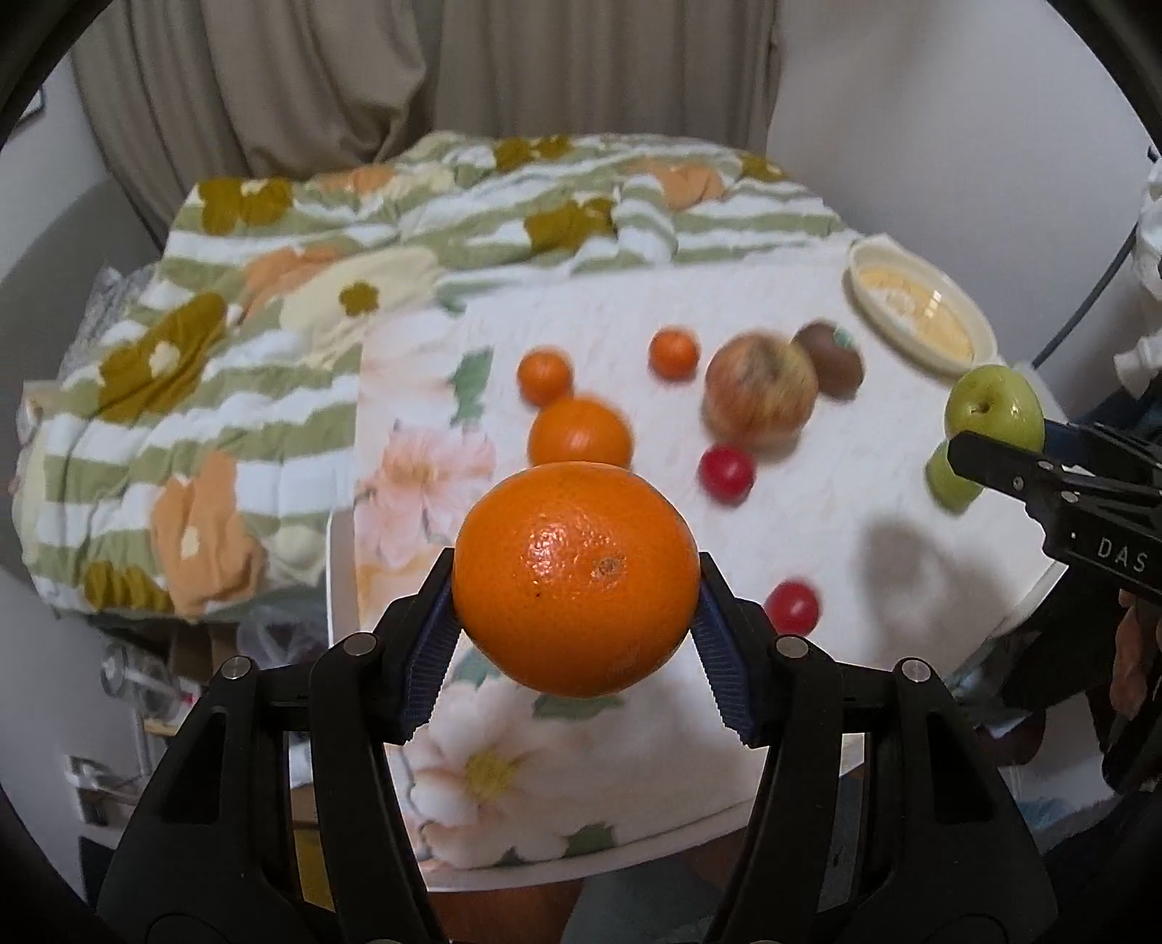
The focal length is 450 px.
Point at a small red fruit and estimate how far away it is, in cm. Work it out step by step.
Position in the image: (724, 470)
Edge pixels: (714, 497), (738, 450)
Apparent size = √((738 − 714)² + (497 − 450)²) = 53 px
Actual size ≈ 3.1 cm
Distance = focal length × actual size / apparent size = 450 × 3.1 / 53 = 26.3 cm
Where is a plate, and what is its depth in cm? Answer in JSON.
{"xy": [877, 250], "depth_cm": 40.5}
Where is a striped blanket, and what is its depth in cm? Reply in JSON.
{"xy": [216, 437], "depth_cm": 49.8}
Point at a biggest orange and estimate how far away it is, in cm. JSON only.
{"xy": [574, 565], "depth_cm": 8.4}
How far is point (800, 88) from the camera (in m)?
0.917
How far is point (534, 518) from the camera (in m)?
0.089
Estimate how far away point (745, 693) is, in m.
0.067
